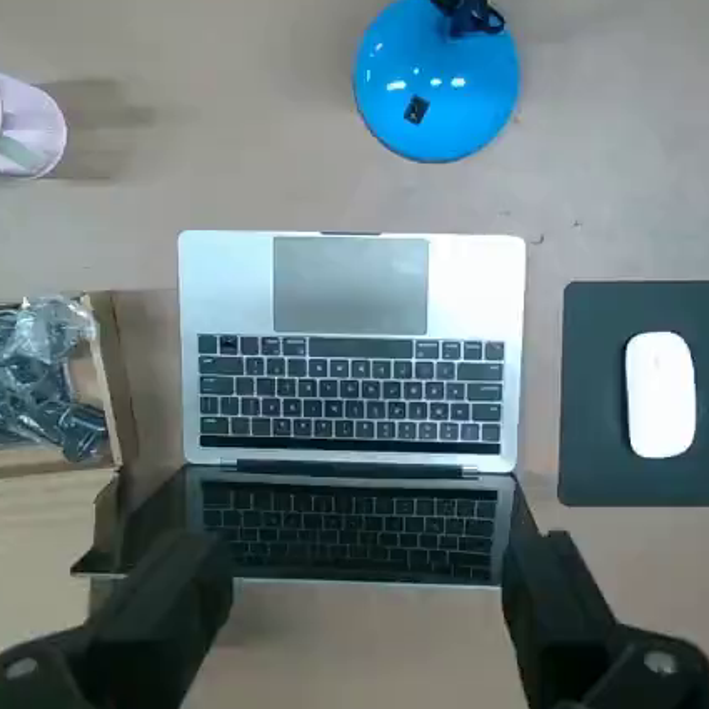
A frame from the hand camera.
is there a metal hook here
No
